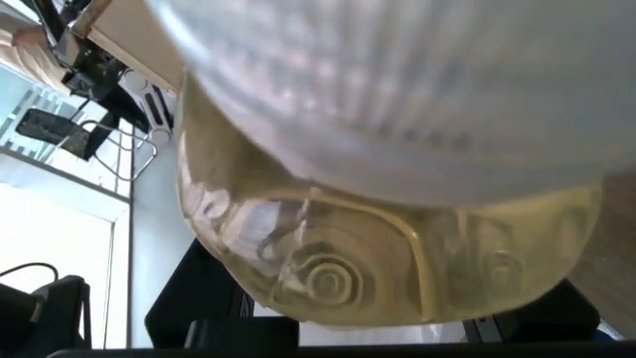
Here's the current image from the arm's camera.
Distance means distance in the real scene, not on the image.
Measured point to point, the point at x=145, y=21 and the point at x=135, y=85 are forty-eight inches apart.
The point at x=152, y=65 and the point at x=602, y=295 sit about twenty-five inches from each other.
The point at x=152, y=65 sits twenty-one inches from the camera.
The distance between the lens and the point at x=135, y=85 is sixty-one inches.
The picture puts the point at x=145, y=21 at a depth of twenty inches.
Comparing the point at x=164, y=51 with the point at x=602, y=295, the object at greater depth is the point at x=164, y=51.
